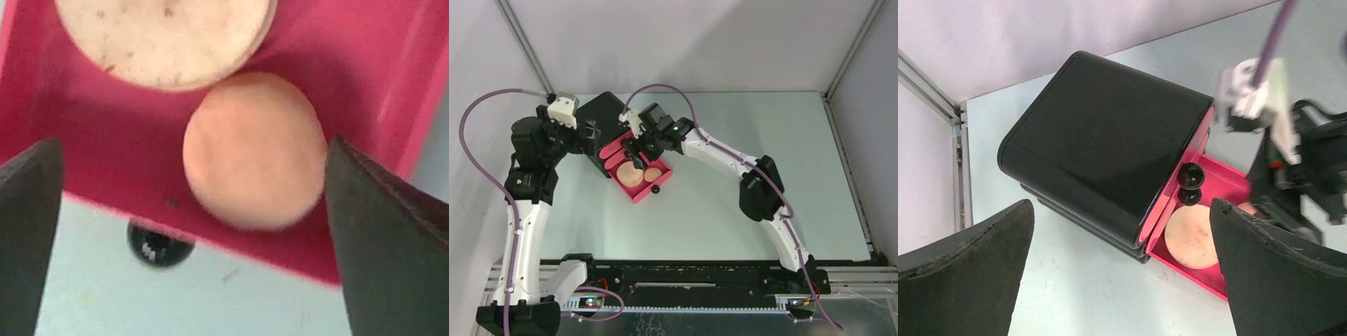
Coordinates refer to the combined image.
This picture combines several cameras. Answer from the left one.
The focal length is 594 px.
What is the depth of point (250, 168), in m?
0.233
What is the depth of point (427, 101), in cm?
22.2
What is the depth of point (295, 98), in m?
0.239
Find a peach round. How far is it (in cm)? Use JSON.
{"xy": [254, 150], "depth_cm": 23.3}
